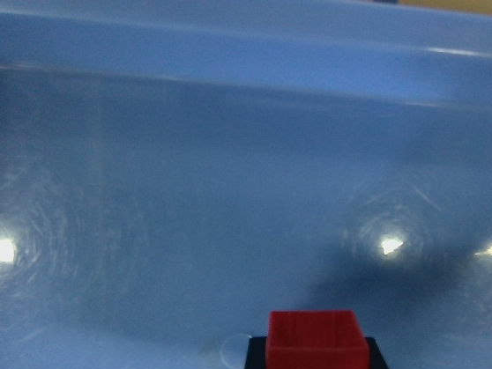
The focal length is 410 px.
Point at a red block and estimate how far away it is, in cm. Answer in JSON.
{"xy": [316, 348], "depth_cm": 12.7}
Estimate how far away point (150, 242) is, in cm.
16.3
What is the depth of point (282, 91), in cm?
15.8
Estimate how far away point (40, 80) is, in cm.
15.1
